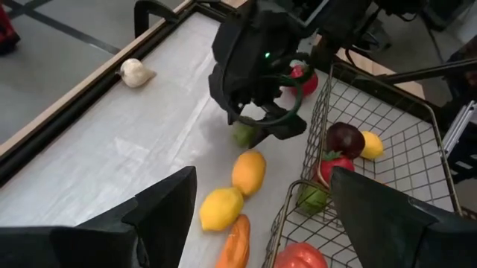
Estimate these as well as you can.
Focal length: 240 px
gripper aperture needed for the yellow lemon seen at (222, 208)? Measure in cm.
approximately 5.8 centimeters
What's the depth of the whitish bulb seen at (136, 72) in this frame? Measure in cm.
approximately 42.9 centimeters
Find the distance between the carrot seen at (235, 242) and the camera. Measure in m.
approximately 0.321 meters
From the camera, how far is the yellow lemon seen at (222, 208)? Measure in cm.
approximately 32.9 centimeters
